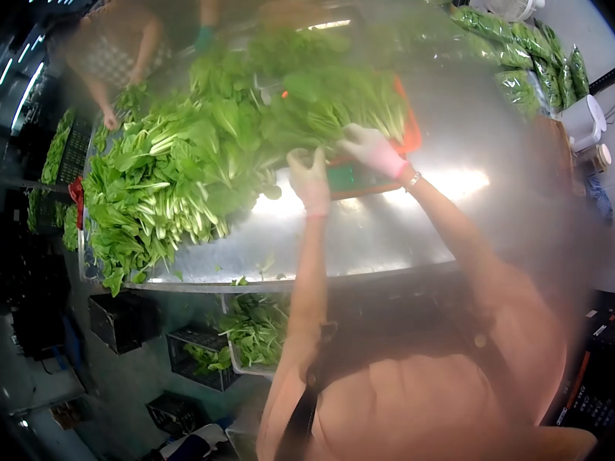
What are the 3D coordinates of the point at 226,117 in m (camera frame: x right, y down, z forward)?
(-0.212, -0.296, 0.545)

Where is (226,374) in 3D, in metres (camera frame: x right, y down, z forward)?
(-0.489, 0.874, 1.178)

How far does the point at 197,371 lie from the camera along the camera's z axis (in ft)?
4.115

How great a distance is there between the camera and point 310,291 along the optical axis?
41.5 cm

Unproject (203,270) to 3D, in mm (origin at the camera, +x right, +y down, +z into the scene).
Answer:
(-306, 120, 645)

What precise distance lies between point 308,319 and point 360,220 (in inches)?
11.51

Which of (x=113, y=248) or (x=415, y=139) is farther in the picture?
(x=113, y=248)

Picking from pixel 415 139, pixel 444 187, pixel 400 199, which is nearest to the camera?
pixel 415 139

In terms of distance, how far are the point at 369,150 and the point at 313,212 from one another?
0.497 ft

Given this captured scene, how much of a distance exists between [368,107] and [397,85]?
11.9 cm

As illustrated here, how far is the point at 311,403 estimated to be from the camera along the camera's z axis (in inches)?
8.12

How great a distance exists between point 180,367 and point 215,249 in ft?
3.997

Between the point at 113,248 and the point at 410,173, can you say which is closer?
the point at 410,173

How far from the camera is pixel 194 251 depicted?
66.0 centimetres

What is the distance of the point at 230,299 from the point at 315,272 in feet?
2.899

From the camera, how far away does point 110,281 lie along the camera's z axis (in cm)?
66.1

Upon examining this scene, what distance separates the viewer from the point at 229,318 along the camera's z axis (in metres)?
1.118

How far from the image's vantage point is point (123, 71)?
623mm

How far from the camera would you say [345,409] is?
0.181m

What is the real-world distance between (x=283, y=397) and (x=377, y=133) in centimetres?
43.6

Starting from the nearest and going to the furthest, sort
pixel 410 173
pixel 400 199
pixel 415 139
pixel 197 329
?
1. pixel 410 173
2. pixel 415 139
3. pixel 400 199
4. pixel 197 329

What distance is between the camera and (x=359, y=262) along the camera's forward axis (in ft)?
1.839
